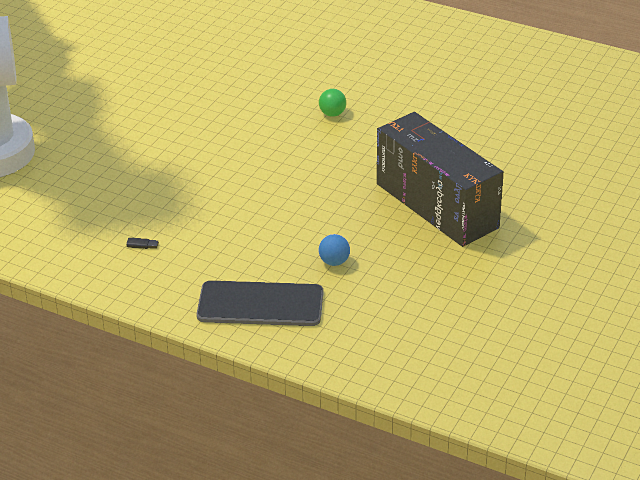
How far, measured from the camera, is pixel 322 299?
1935 mm

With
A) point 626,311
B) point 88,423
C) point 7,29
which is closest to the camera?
point 626,311

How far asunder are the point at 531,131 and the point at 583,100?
0.114m

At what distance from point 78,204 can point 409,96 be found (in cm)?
51.7

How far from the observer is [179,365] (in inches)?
115.41

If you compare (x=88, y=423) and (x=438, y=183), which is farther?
(x=88, y=423)

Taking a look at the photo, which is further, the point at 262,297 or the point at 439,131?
the point at 439,131

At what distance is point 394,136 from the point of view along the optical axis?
6.752 feet

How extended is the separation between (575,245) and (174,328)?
1.721 feet

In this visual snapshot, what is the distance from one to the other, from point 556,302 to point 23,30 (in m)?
0.998

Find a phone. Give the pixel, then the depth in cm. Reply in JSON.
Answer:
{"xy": [260, 303], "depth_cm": 192.8}

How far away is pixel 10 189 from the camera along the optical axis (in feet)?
6.994

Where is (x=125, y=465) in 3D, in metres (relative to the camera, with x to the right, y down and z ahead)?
(-0.336, 0.389, 2.734)

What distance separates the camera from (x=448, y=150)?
6.666 ft

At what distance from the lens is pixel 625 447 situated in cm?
174.2

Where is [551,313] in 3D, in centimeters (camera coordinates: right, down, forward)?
(28.1, 8.9, 192.0)

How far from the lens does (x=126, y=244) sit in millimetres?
2026

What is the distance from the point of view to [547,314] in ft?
6.294
